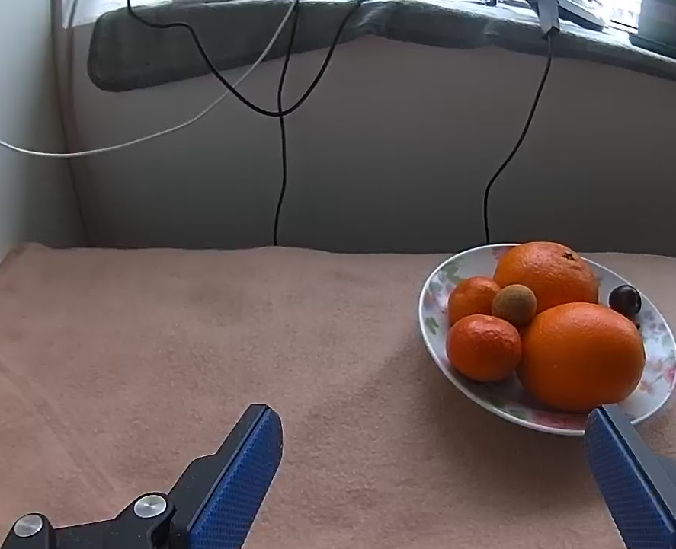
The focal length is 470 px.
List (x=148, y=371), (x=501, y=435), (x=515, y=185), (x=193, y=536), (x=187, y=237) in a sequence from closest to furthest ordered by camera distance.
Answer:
(x=193, y=536) < (x=501, y=435) < (x=148, y=371) < (x=515, y=185) < (x=187, y=237)

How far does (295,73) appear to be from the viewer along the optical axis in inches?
17.35

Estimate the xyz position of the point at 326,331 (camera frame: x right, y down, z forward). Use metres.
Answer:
(-0.008, 0.039, 0.319)

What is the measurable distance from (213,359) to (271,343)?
41 mm

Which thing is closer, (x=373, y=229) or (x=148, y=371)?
(x=148, y=371)

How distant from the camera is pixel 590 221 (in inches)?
21.12

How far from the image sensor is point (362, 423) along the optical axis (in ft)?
0.846

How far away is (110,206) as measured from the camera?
53.2 cm

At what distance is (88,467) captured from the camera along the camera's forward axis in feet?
0.739

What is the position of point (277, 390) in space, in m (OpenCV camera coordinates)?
(-0.038, 0.069, 0.278)

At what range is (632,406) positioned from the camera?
22.5cm

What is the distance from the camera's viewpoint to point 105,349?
300 mm

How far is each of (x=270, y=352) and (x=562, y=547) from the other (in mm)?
210

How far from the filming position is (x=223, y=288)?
353mm

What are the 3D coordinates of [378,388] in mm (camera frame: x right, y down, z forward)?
(23, 69, 278)

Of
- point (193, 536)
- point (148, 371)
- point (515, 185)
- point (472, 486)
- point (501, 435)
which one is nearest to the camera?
point (193, 536)

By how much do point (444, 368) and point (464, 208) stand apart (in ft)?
1.032

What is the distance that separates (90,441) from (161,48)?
1.236 feet

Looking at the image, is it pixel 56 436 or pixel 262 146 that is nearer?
pixel 56 436

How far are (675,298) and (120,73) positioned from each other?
1.980 feet

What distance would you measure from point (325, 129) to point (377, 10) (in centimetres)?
13.4

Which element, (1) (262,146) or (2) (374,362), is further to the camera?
(1) (262,146)

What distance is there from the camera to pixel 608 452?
0.285 ft
